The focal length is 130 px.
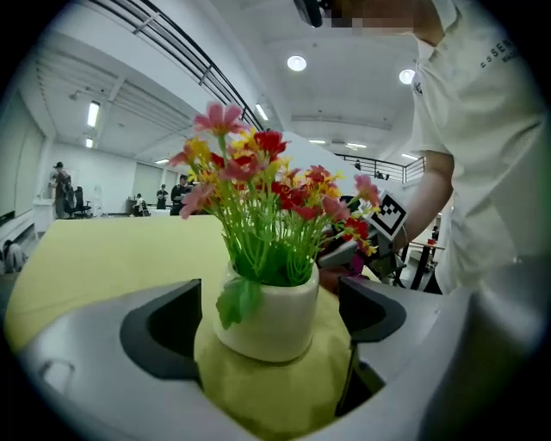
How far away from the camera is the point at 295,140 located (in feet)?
13.553

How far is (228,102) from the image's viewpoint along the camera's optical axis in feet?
7.801

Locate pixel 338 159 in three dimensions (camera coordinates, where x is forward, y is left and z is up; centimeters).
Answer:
(377.4, -207.6, 185.5)

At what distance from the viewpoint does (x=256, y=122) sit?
3.660m

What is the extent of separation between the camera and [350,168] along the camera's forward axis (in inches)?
145.14

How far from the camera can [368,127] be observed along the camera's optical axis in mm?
4885

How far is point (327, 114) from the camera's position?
16.107 feet

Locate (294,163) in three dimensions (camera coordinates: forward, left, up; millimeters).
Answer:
(4046, -659, 1757)

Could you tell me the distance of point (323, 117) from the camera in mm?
5206

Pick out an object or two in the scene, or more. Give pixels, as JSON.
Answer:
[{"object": "flower pot", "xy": [267, 314]}]

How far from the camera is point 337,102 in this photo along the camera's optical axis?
4006 mm
